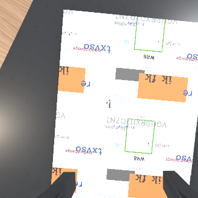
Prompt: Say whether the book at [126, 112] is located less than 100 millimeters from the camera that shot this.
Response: no

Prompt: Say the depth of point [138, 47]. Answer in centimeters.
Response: ~23.3 centimeters

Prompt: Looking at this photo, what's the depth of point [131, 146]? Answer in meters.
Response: ~0.232 meters

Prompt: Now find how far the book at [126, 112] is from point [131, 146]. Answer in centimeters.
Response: ~4.0 centimeters

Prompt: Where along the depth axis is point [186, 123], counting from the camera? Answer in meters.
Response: ~0.226 meters

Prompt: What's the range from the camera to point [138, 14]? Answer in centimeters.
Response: ~24.3 centimeters

